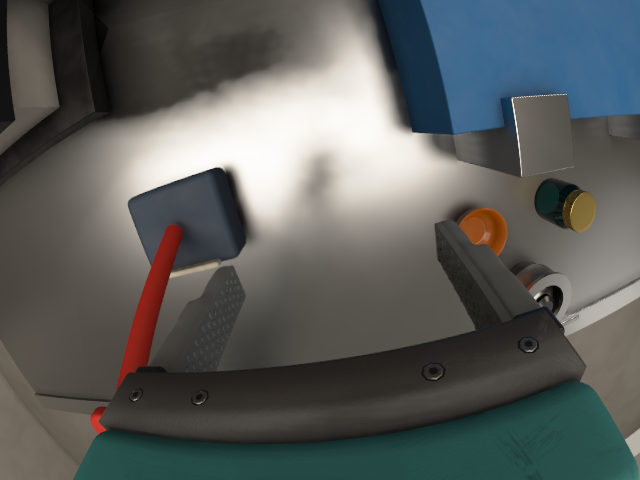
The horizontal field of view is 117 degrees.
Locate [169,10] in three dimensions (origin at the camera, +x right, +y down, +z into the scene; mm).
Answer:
(-217, -331, 330)

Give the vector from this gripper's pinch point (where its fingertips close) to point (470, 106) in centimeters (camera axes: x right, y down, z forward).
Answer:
(13.6, -13.8, 10.3)

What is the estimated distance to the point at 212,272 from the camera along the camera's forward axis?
46.6 cm

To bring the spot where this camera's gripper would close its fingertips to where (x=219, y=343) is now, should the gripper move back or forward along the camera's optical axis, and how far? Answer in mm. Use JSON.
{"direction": "back", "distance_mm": 30}

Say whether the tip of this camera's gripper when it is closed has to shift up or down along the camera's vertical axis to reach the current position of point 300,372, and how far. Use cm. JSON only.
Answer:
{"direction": "down", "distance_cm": 1.7}

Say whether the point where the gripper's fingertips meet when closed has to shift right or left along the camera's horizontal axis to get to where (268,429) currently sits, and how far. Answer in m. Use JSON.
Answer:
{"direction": "left", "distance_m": 0.017}

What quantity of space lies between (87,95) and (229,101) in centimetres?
22.1

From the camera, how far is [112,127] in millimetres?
386

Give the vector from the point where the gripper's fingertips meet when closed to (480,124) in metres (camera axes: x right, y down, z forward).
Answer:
(0.148, -0.122, 0.109)

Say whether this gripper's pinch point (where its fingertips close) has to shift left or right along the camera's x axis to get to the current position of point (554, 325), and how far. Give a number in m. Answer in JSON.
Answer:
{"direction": "right", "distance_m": 0.043}

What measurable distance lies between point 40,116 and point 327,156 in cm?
45.6

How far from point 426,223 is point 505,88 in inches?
9.15

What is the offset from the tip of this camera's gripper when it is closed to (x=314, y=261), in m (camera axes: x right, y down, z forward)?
(-0.015, 0.021, 0.308)

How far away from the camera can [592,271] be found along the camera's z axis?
1.553 feet

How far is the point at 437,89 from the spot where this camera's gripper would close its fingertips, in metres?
0.222

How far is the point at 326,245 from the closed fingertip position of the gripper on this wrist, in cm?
29.9

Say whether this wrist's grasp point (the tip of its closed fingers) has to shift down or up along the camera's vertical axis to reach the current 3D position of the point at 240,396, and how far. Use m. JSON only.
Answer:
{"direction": "down", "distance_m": 0.023}

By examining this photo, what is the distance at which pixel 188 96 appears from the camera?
0.377 meters

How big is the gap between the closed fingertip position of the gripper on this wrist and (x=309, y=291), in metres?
0.333

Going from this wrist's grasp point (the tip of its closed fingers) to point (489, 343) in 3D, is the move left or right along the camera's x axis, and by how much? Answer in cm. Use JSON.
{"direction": "right", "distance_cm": 2.7}
